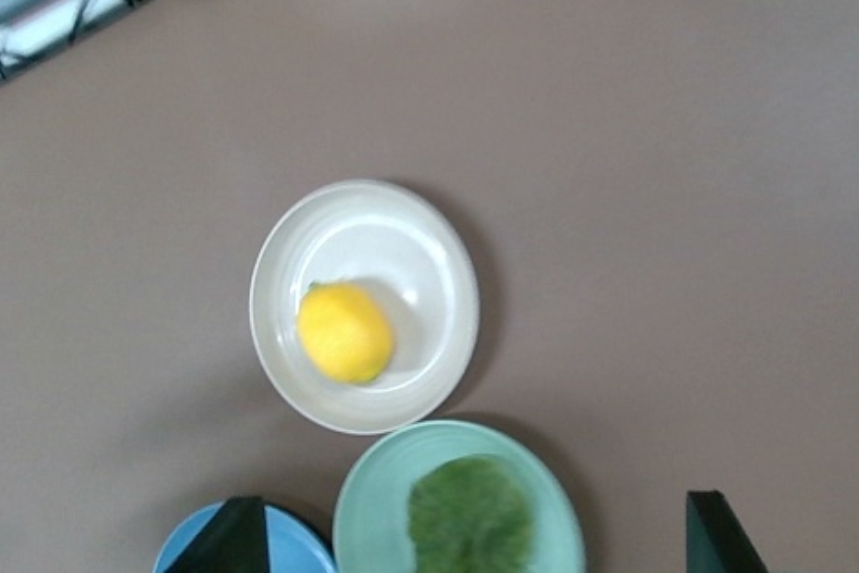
Operator: fingertips to the lettuce near 465,528, forward component along the gripper's axis only (cm)?
Robot: about 35.6 centimetres
Operator: distance camera the lemon near 344,331
Answer in cm.
Robot: about 52.3 centimetres
Operator: sideways and vertical correction to aim the gripper at the lettuce near 465,528 (cm)?
Robot: left 3.3 centimetres; down 19.9 centimetres
